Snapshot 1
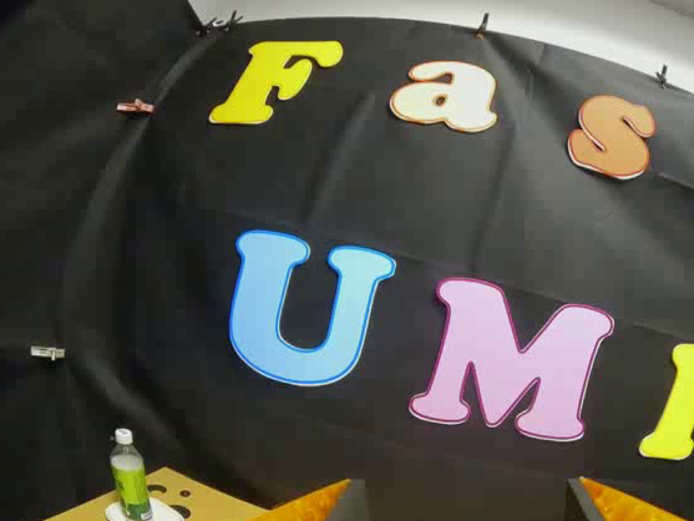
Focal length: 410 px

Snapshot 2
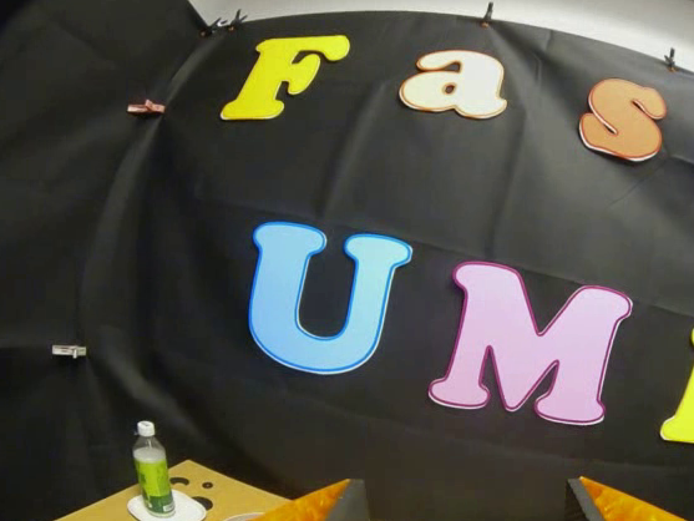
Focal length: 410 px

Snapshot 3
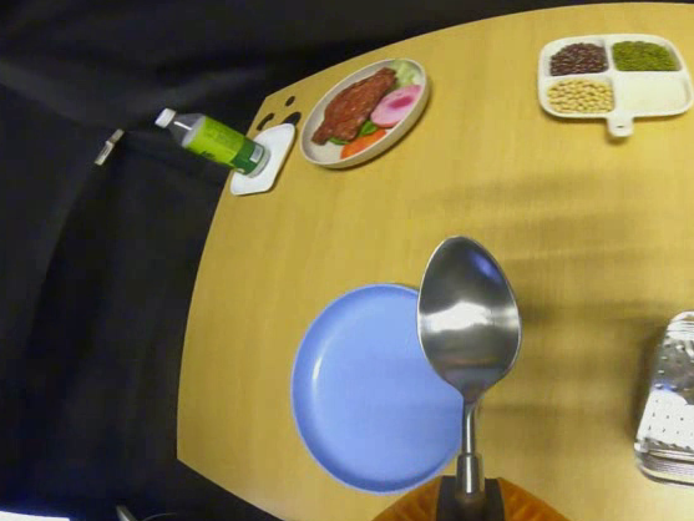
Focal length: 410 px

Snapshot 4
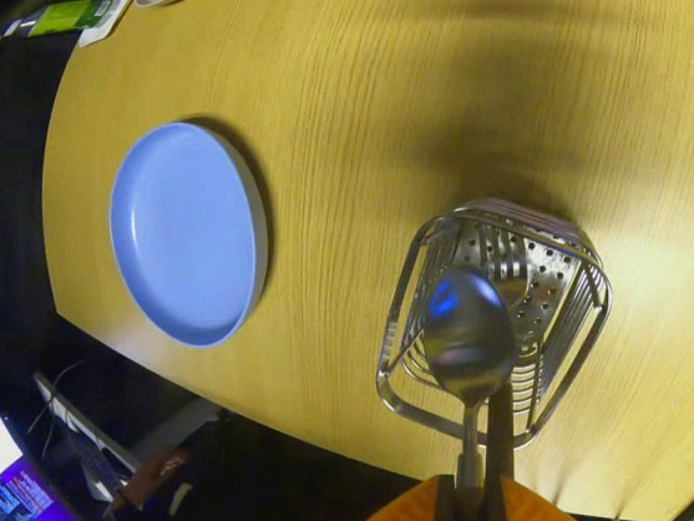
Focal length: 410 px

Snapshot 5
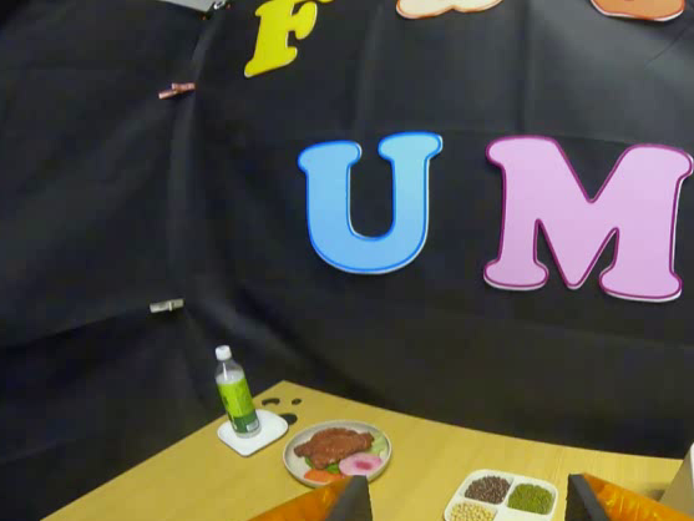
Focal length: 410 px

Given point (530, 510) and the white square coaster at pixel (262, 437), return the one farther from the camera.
Looks like the white square coaster at pixel (262, 437).
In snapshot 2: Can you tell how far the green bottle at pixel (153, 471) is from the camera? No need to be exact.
The camera is 586mm from the green bottle at pixel (153, 471).
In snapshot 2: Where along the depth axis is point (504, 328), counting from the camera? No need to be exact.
Looks like 681mm.
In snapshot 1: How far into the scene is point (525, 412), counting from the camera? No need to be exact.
Roughly 645mm from the viewpoint.
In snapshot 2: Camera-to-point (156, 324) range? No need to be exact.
930mm from the camera.
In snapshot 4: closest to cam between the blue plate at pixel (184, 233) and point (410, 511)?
I'd say point (410, 511).
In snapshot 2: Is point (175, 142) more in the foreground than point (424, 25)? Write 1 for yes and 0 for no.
0
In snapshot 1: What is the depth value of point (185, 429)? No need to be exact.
Maybe 829mm.
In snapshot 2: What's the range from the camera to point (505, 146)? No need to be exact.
Close to 726mm.
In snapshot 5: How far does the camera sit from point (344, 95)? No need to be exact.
808mm, roughly.
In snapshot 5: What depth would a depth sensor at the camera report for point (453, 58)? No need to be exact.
Estimated at 664mm.
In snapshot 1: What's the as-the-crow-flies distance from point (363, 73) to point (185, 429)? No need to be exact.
987mm or so.
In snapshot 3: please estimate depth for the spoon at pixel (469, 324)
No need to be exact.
It's 137mm away.
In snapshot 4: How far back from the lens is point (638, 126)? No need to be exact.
Close to 172mm.
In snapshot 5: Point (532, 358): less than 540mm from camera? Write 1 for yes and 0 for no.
0
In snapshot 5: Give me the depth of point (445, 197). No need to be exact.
Approximately 718mm.
